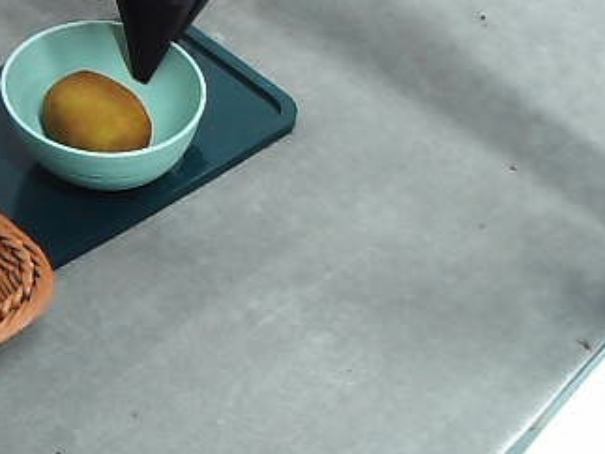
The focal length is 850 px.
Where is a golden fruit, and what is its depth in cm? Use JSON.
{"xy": [94, 111], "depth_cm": 51.0}
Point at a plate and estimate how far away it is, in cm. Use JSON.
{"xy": [238, 107], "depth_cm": 60.7}
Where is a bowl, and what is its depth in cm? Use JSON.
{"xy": [32, 62], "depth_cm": 52.6}
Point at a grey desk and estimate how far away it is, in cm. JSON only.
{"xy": [398, 289], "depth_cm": 52.5}
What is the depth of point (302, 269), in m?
0.52
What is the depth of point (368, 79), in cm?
66.1
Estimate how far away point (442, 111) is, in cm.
65.0
